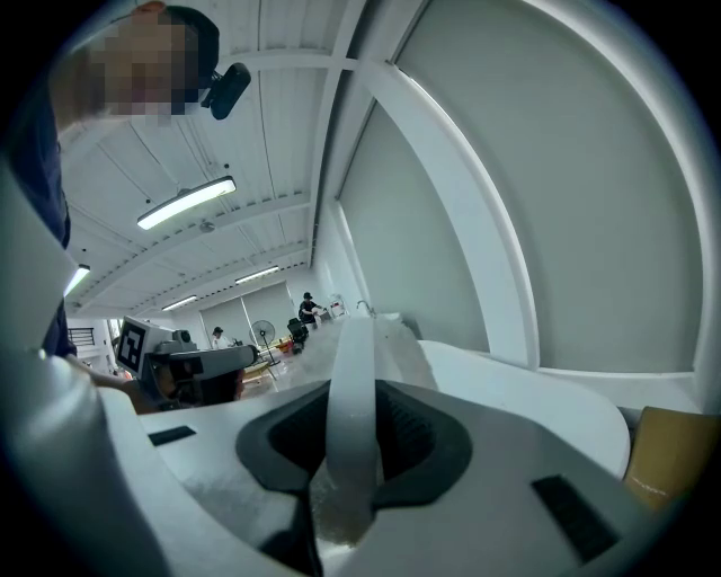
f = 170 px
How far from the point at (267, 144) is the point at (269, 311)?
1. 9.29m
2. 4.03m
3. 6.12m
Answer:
2. 4.03m
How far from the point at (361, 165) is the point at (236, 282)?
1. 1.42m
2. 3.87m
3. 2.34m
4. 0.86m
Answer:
2. 3.87m
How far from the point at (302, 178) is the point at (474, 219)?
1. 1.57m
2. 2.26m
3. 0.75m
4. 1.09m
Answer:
2. 2.26m
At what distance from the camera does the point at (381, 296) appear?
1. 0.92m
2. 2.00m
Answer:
2. 2.00m
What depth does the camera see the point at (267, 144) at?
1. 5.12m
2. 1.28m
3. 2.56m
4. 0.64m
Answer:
2. 1.28m
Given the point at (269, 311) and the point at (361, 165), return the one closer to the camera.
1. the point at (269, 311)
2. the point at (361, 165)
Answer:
2. the point at (361, 165)
